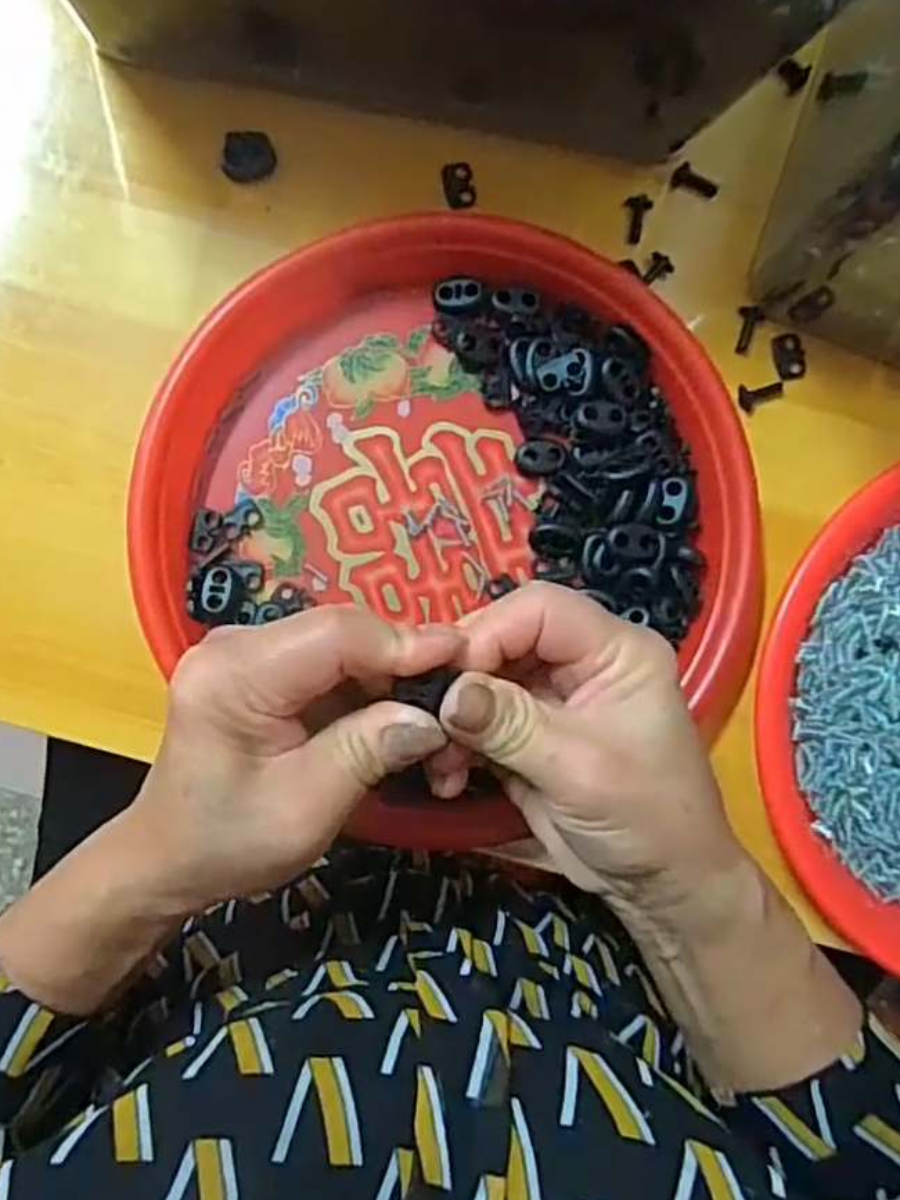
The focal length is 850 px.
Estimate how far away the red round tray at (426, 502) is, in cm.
34.3
